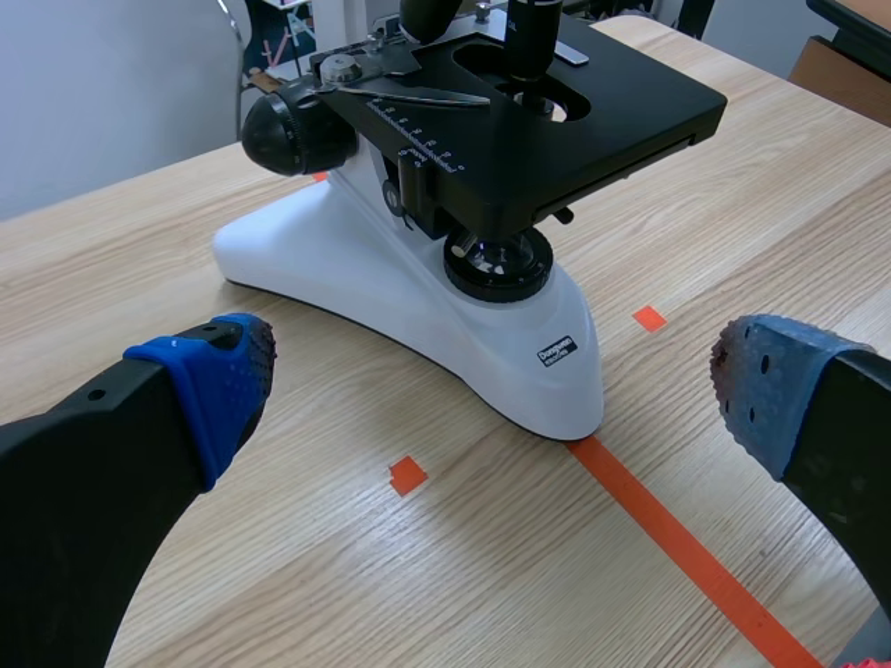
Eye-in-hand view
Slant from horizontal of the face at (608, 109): 2 degrees
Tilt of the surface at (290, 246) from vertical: 63 degrees
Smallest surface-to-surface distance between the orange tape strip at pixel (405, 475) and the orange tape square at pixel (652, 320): 199 millimeters
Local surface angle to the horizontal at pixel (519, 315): 31 degrees
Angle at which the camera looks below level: 51 degrees
